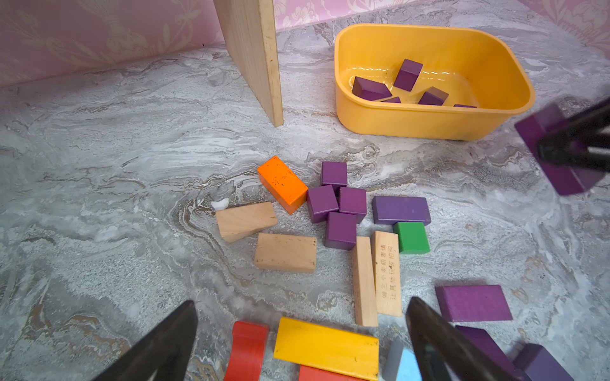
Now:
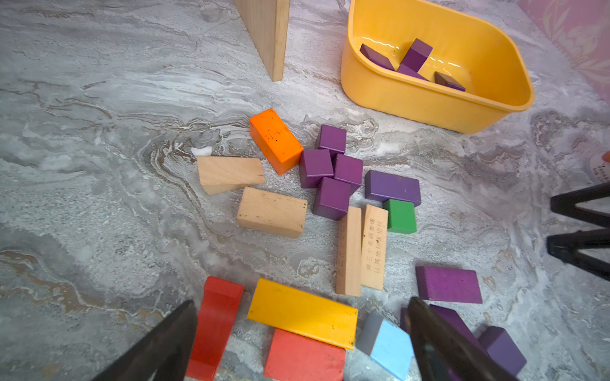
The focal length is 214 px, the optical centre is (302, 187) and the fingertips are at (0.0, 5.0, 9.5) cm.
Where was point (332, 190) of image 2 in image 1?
[339, 224]
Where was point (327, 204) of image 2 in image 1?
[335, 238]
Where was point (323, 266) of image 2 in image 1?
[341, 297]
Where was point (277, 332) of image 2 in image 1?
[303, 369]
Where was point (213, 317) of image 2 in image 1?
[244, 360]
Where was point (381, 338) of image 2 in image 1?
[404, 367]
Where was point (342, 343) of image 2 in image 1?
[366, 375]
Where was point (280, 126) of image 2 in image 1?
[284, 171]
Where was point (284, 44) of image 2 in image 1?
[280, 97]
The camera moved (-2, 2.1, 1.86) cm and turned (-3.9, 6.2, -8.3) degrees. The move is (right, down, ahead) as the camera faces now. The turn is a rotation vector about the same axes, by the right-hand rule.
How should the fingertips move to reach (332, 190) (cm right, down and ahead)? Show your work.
Same point in image 1: (339, 224)
Lens distortion: small, but non-square pixels can throw off triangulation
Estimated depth ~ 21.1 cm
Right of the camera = (x - centre x) * depth / focal length = (332 - 302) * 21.1 / 214 = 3.0 cm
Down from the camera = (y - centre y) * depth / focal length = (190 - 187) * 21.1 / 214 = 0.3 cm
Offset = (right, down, depth) - fingertips = (3.0, 0.3, 21.1) - (0.0, 5.0, 9.5) = (3.0, -4.7, 11.6) cm
Between the fingers? no
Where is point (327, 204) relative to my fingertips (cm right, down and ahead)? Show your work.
Same point in image 1: (335, 238)
Lens distortion: small
With the camera's turn undone = (335, 238) rotated by (3.9, -6.2, 8.3) degrees = (305, 225)
Shift in x = 305 - 327 = -22 px
Pixels from centre = 305 - 302 = 3 px
Depth = (focal length * move right - pixels from centre * move ahead) / shift = (214 * (-2) - 3 * 1.86) / (-22) = (-428 - 5.58) / (-22) = -433.58 / (-22) = 19.7 cm
Right of the camera = (x - centre x) * depth / focal length = (327 - 302) * 19.7 / 214 = 2.3 cm
Down from the camera = (y - centre y) * depth / focal length = (204 - 187) * 19.7 / 214 = 1.6 cm
Offset = (right, down, depth) - fingertips = (2.3, 1.6, 19.7) - (0.0, 5.0, 9.5) = (2.3, -3.4, 10.2) cm
Between the fingers? no
